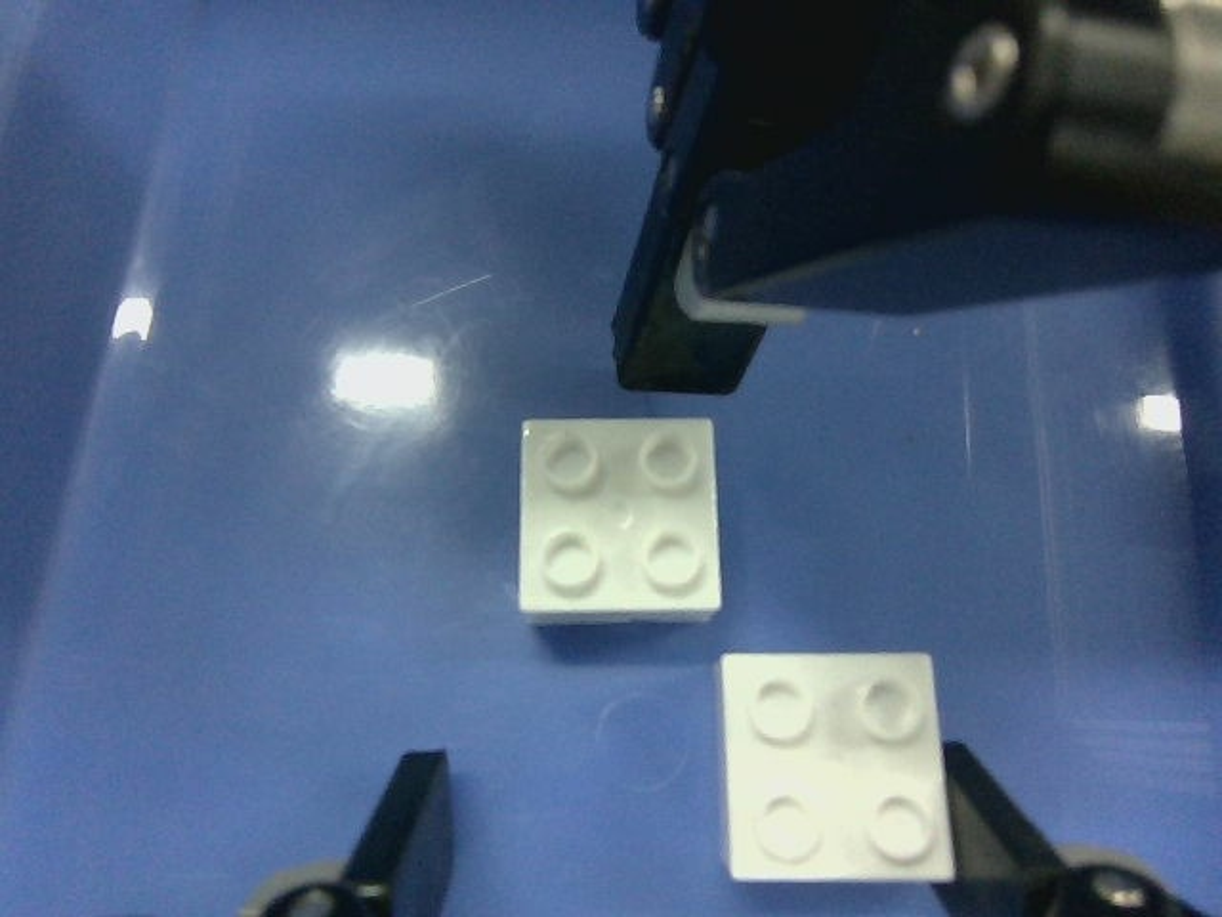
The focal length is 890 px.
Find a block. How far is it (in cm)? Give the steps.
Pixel: (617, 491)
Endpoints: (616, 420), (621, 619)
Size in pixels = sqrt((621 - 616)^2 + (619 - 420)^2) = 199 px
Actual size: about 3.2 cm
Depth = focal length * actual size / size in pixels = 890 * 3.2 / 199 = 14.3 cm
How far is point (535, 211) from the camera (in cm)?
18.1
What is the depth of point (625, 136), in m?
0.19
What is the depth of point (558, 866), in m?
0.15
